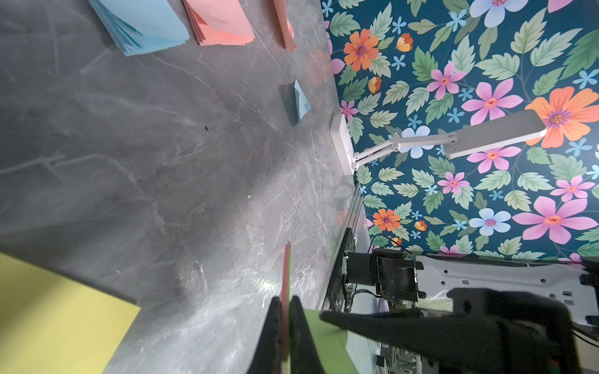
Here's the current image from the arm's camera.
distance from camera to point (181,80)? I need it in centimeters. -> 16.7 centimeters
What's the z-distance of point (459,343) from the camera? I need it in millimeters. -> 86 millimeters
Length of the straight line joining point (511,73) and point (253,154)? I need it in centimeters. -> 61.7 centimeters
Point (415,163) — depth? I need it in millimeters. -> 632 millimeters
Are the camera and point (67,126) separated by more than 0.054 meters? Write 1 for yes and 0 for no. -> 1
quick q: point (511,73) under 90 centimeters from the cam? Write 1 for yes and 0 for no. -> 1
